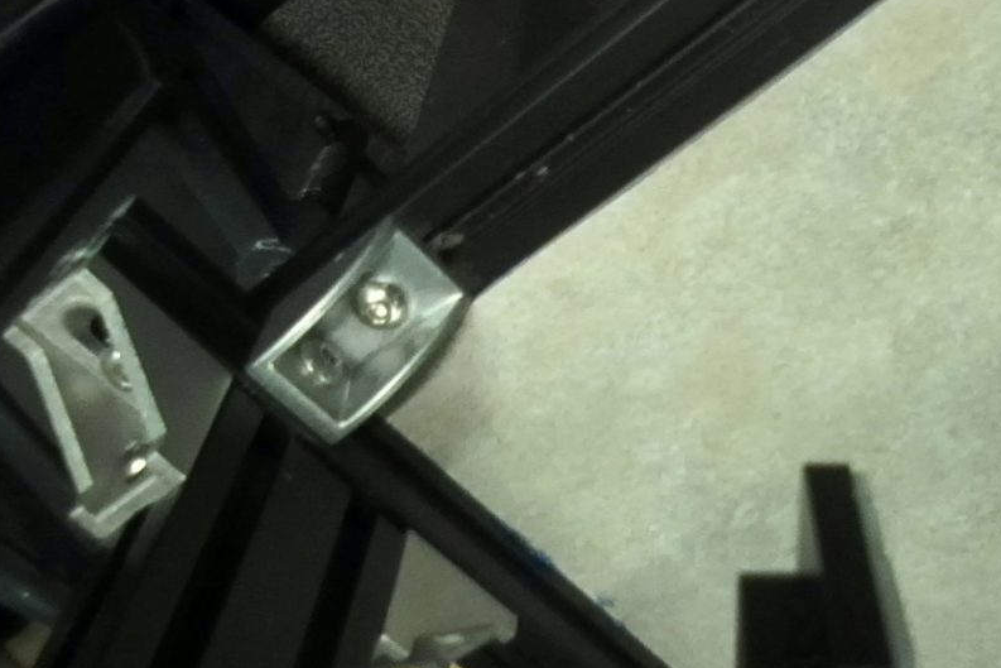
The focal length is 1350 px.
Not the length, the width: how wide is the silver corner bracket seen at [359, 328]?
2.3 cm, roughly.
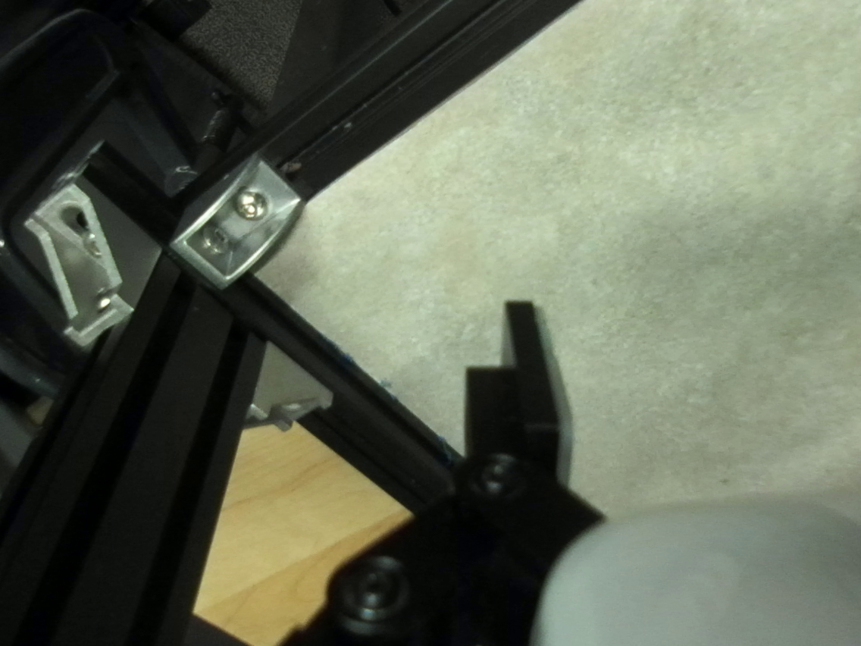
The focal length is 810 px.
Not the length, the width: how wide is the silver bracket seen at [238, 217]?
2.3 cm, roughly.
